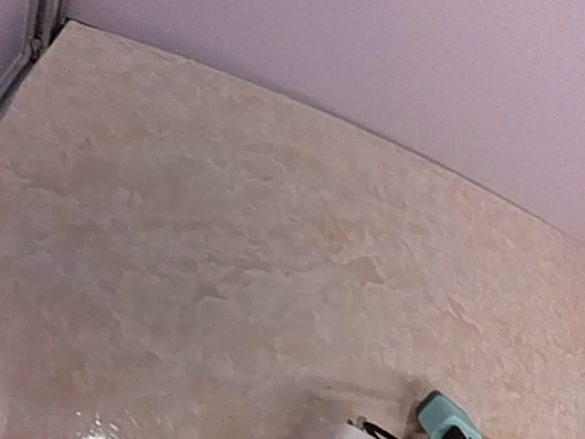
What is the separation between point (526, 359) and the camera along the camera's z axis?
0.46m

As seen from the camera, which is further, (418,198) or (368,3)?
(418,198)

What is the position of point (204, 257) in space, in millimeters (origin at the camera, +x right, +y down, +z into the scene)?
(-64, 28, 341)

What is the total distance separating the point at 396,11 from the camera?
42.2 centimetres

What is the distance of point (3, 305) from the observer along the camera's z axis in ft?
0.83

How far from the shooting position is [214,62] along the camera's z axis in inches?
18.67

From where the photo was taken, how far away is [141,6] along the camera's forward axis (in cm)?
42.1

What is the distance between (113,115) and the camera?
1.226ft

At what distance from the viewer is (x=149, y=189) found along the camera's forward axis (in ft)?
1.15

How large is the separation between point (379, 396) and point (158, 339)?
17.5cm

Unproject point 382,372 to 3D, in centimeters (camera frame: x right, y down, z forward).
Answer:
(7.2, 12.1, 35.9)

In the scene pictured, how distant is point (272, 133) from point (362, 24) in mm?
140

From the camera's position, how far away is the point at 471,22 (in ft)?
1.38

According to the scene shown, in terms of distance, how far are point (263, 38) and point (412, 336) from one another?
1.043ft

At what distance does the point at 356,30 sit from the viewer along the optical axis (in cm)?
44.1

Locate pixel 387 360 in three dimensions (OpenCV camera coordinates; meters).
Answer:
(0.078, 0.114, 0.368)

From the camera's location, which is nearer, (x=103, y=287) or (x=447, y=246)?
(x=103, y=287)

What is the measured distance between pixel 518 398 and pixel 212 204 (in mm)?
353

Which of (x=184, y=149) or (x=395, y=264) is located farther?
(x=395, y=264)

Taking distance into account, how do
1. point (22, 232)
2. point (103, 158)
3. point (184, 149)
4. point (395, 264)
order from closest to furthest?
point (22, 232) < point (103, 158) < point (184, 149) < point (395, 264)

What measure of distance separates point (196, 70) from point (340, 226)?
21.2 centimetres

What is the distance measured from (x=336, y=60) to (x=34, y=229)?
33.2cm

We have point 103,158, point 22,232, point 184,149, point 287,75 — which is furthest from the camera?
point 287,75
